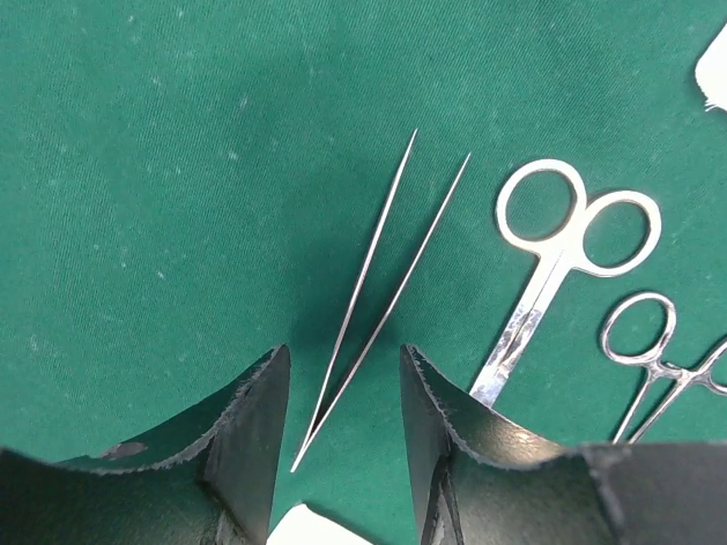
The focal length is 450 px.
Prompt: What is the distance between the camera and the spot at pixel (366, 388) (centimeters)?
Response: Around 16.5 centimeters

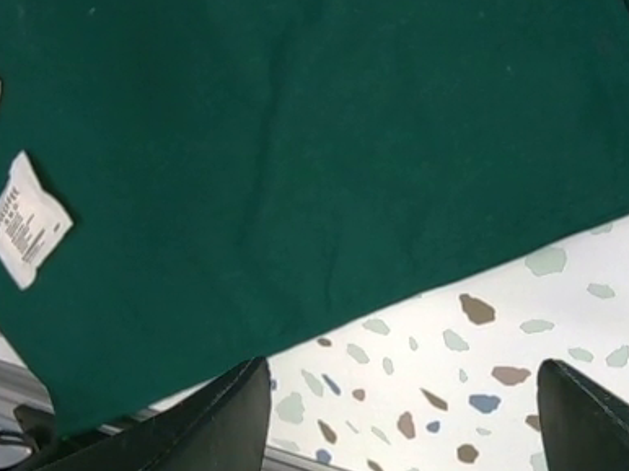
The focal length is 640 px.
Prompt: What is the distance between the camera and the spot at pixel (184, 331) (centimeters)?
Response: Around 45.0 centimeters

